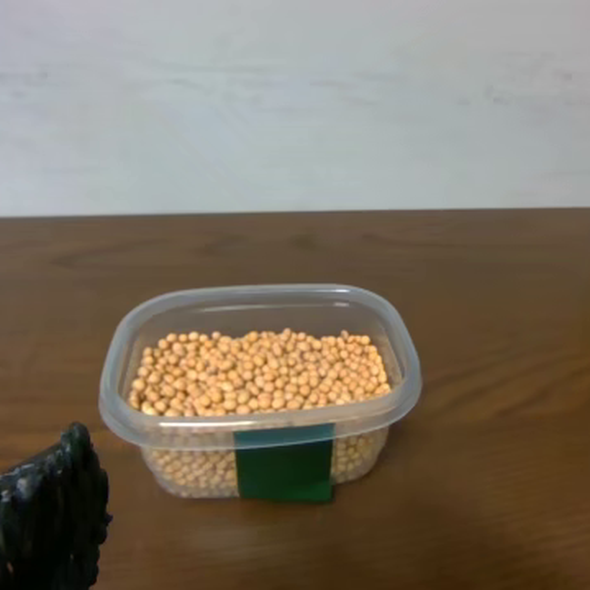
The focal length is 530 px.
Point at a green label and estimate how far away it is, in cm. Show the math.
Location: (284, 469)
Endpoints: (236, 462), (330, 462)
Size in the image = 330 - 236 = 94 px
Actual size ≈ 4.4 cm
Distance from the camera = focal length · actual size / size in the image = 530 · 4.4 / 94 = 24.8 cm
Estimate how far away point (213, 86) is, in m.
0.530
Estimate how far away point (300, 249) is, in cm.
53.4
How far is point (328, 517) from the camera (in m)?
0.275
